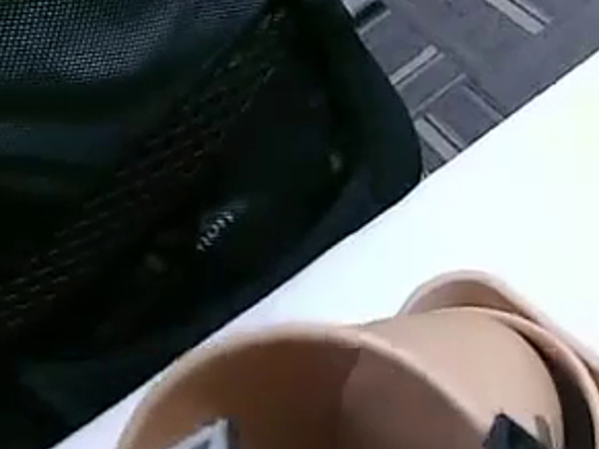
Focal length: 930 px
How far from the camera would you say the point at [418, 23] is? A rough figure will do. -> It's about 151 cm away.
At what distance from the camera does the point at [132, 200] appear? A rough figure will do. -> 68 cm or so.
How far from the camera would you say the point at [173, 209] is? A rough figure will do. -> It's roughly 71 cm from the lens.
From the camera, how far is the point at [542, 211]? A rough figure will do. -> It's roughly 41 cm from the lens.
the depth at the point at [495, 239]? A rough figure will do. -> I'd say 41 cm.
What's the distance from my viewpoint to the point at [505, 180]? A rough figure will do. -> About 43 cm.
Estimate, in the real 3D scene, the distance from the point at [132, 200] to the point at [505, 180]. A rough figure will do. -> I get 33 cm.
